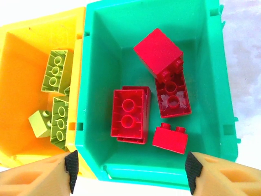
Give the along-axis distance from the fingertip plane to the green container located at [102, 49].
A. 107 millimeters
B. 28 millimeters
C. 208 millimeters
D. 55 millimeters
A
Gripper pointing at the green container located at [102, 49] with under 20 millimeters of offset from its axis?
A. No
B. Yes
A
